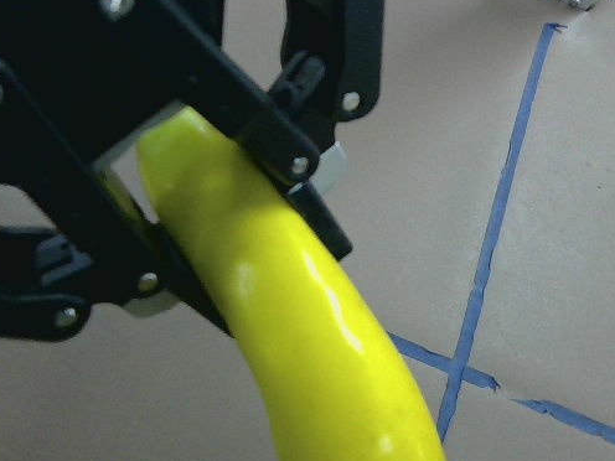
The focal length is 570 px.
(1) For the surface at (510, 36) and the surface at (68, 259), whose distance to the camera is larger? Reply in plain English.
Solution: The surface at (510, 36) is further away.
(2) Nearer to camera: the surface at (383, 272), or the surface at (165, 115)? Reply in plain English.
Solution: The surface at (165, 115) is closer.
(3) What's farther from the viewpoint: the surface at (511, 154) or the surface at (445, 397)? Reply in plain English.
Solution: That's the surface at (511, 154).
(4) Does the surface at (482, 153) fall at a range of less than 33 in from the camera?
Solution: yes
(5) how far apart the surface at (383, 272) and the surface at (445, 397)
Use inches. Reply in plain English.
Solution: Somewhere around 3.5 in.
